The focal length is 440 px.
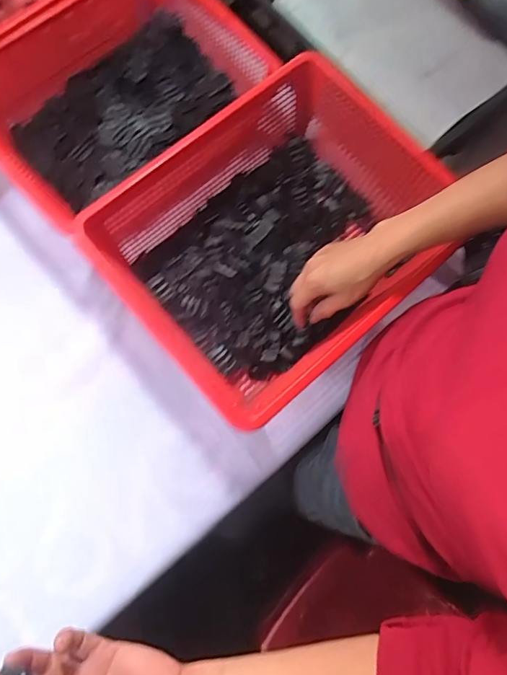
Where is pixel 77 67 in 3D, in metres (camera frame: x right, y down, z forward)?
(-0.257, -0.394, 0.643)

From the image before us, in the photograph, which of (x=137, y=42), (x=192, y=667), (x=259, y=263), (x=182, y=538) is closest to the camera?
(x=192, y=667)

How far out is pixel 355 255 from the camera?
0.462m

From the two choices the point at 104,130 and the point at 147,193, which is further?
the point at 104,130

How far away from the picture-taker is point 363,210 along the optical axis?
2.098 feet

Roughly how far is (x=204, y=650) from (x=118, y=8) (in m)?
1.167

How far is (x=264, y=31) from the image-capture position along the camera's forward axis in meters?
0.641

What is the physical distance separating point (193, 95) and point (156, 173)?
0.208 m

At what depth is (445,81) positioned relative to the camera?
61.2cm

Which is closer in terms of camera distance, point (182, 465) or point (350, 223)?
point (182, 465)

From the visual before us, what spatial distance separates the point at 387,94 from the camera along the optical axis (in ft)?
1.947

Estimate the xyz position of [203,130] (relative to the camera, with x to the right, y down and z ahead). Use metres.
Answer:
(-0.060, -0.248, 0.528)

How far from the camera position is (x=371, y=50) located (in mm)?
608

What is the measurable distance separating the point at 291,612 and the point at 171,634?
1.106ft

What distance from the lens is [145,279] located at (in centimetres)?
59.7

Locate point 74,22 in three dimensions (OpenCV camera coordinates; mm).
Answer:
(-258, -455, 636)

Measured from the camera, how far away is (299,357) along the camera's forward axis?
0.567 m

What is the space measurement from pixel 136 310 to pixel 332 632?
59.8 centimetres

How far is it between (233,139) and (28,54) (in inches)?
12.40

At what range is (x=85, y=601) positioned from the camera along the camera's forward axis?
0.508 m

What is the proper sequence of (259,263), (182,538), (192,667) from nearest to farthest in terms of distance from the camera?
1. (192,667)
2. (182,538)
3. (259,263)

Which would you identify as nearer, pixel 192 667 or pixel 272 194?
pixel 192 667

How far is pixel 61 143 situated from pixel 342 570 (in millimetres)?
794
